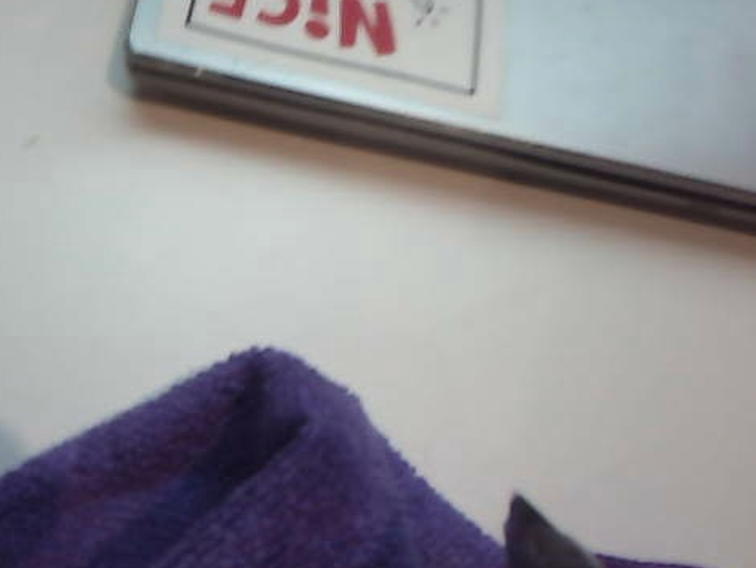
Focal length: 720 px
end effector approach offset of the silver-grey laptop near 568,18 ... 148 millimetres
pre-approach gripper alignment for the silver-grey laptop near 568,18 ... 85 millimetres right, 33 millimetres up
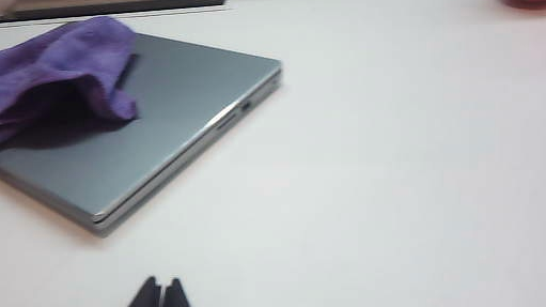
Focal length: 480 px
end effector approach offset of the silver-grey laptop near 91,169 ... 209 millimetres
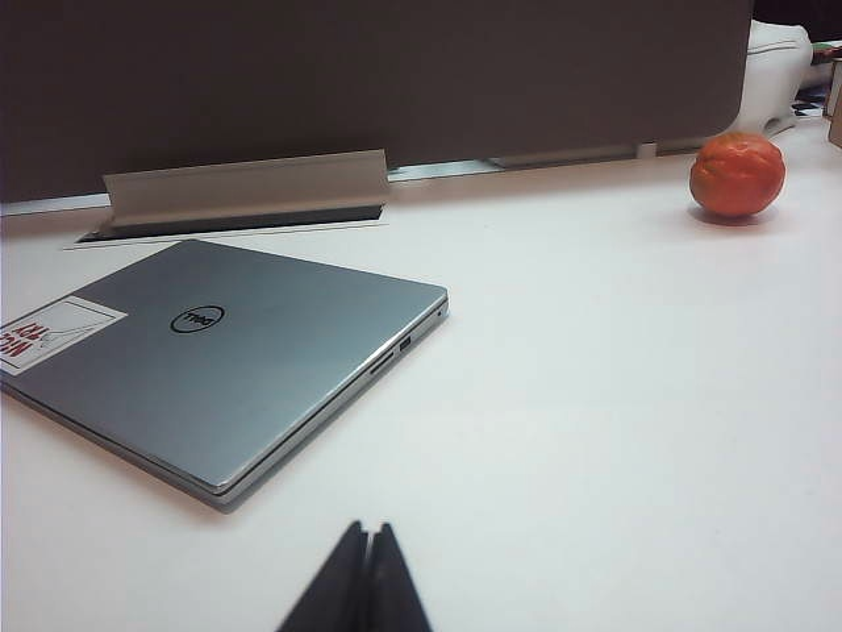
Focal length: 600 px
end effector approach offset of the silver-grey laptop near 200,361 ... 264 millimetres
